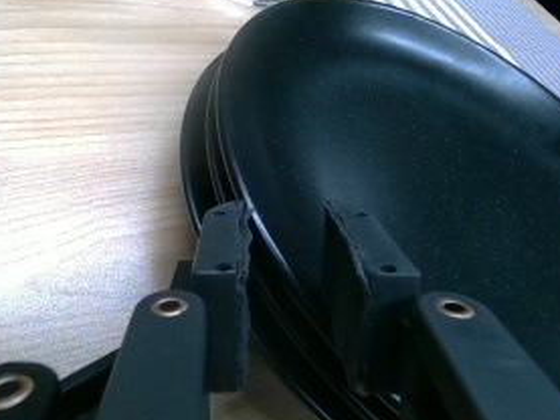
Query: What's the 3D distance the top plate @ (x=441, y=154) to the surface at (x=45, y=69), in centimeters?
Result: 17.2 cm
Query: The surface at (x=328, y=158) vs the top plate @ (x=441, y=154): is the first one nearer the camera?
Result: yes
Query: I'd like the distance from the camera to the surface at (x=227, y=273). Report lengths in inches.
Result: 2.9 in
